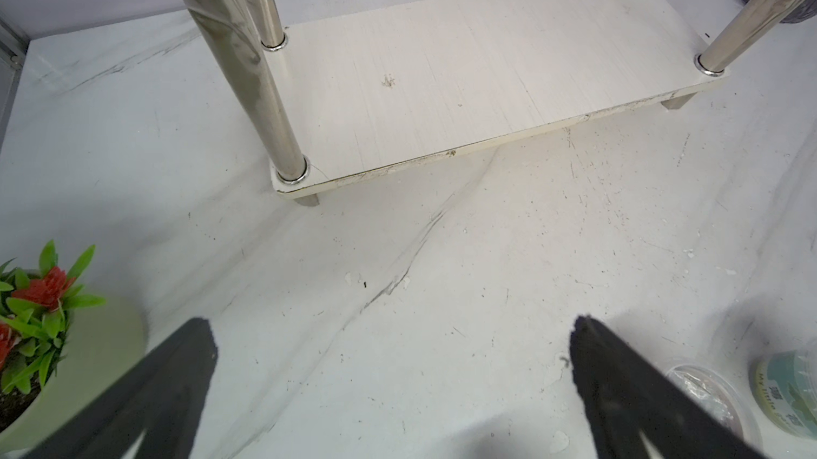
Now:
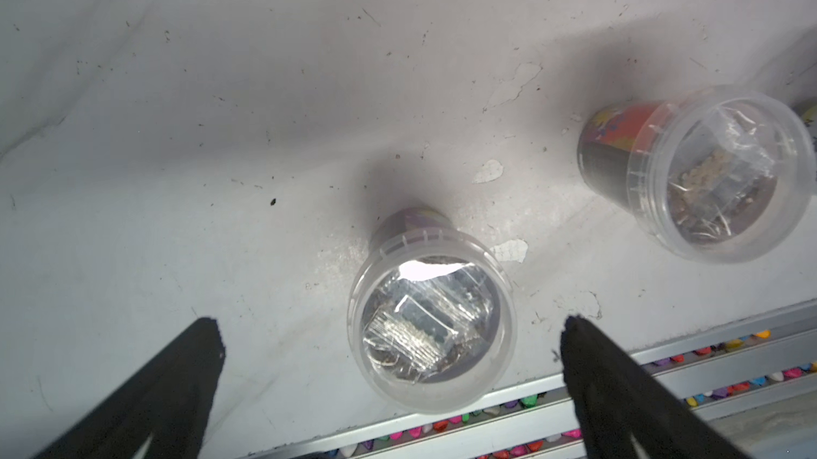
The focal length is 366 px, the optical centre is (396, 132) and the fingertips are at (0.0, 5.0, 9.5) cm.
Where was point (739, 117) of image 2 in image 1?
[689, 376]
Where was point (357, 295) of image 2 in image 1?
out of view
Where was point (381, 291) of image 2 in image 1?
out of view
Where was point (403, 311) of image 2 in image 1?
out of view
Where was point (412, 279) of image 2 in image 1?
out of view
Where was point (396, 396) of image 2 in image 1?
out of view
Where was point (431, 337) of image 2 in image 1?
out of view
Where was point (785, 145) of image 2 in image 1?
[730, 399]
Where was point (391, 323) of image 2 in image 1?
out of view
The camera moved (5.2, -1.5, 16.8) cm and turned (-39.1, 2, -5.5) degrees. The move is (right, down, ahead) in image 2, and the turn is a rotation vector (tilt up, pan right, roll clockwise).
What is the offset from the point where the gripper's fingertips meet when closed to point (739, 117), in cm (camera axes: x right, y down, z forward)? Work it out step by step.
In image 1: (689, 376)
Lens distortion: small, but non-square pixels can throw off triangulation
Depth: about 14.7 cm
Right of the camera = (x - centre x) * depth / focal length = (739 - 396) * 14.7 / 366 = 13.8 cm
Down from the camera = (y - centre y) * depth / focal length = (117 - 132) * 14.7 / 366 = -0.6 cm
From the fingertips = (right, down, depth) - fingertips = (13.8, -0.6, 14.7) - (0.0, 5.0, 9.5) = (13.8, -5.6, 5.2) cm
Would closing now pinch that exact spot? no
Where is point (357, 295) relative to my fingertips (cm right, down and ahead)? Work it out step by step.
In image 1: out of view, so can't triangulate
Depth: about 14.7 cm
Right of the camera: about -1.6 cm
Down from the camera: about 6.1 cm
From the fingertips = (right, down, depth) - fingertips = (-1.6, 6.1, 14.7) - (0.0, 5.0, 9.5) = (-1.6, 1.1, 5.2) cm
Would closing now pinch that exact spot? no
